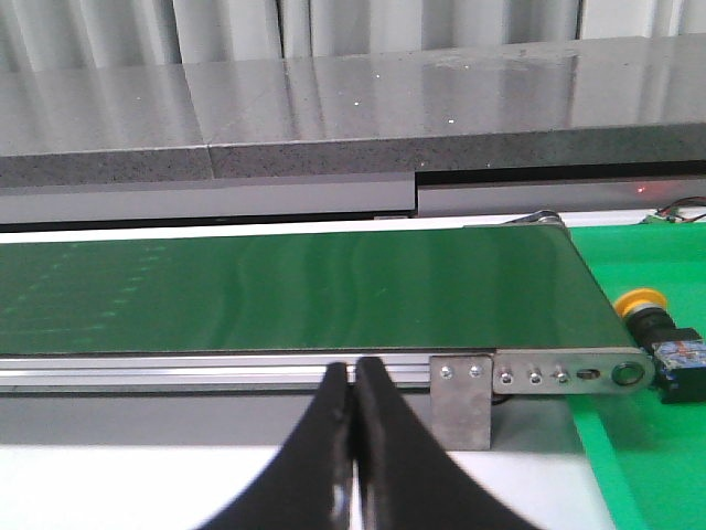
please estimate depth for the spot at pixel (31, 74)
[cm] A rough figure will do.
Roughly 105 cm.
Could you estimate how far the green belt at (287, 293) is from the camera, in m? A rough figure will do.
Roughly 0.36 m.
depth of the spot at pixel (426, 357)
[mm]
Roughly 296 mm.
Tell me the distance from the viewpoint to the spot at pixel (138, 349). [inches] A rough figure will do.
Roughly 12 in.
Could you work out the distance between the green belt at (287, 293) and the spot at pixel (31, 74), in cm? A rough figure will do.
Roughly 97 cm.
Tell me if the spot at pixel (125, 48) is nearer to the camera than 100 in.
Yep.
